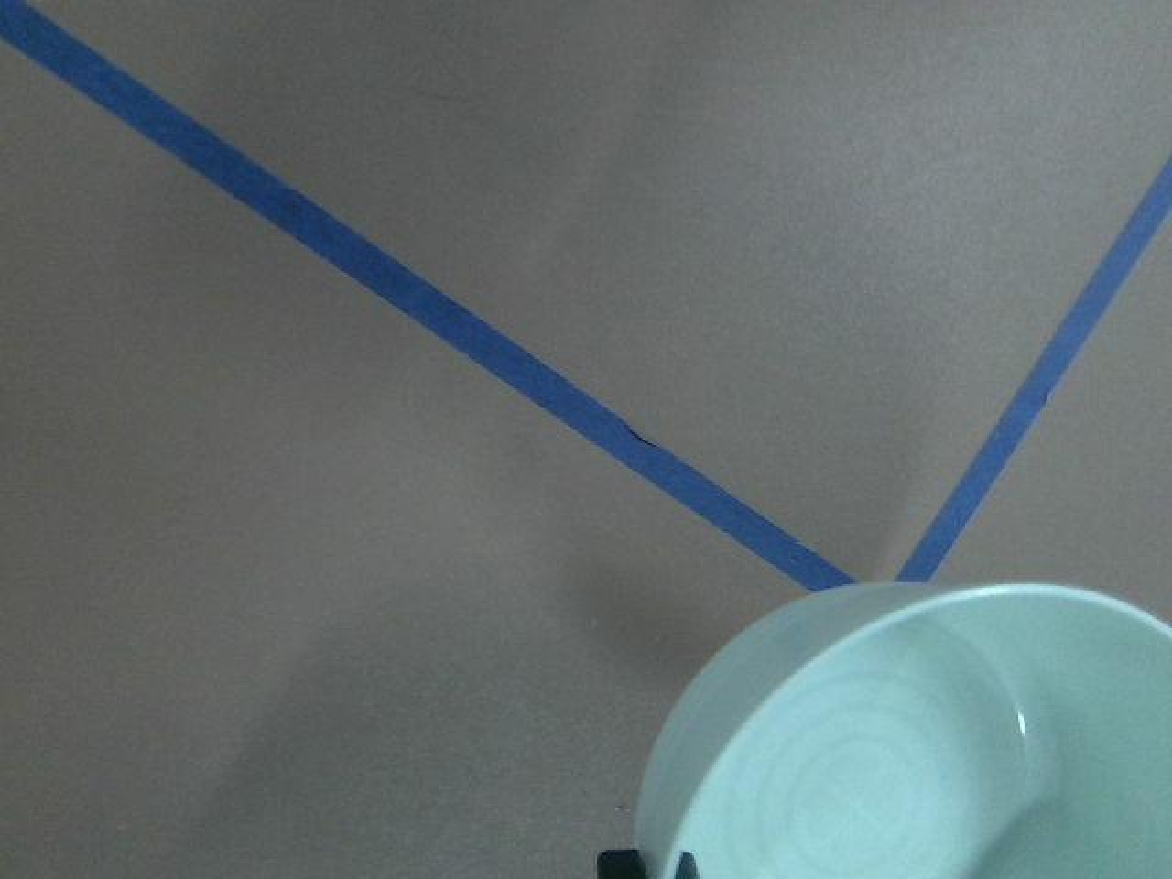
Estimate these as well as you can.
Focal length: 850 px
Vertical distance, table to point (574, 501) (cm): 0.0
